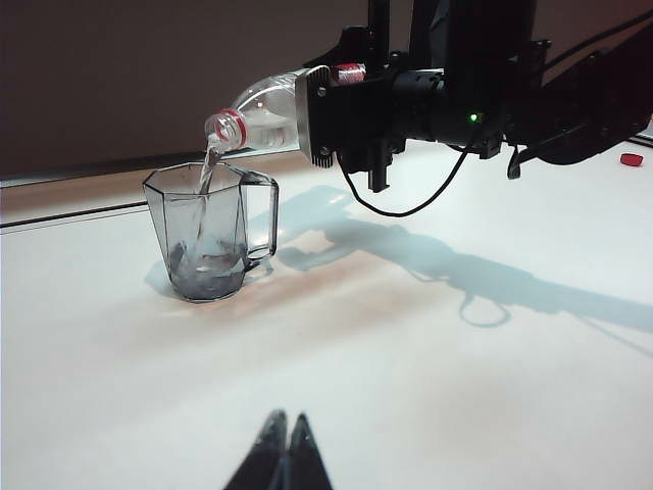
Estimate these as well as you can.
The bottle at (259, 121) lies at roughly 0.382 m from the camera.
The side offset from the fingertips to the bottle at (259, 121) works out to 0.056 m to the left.
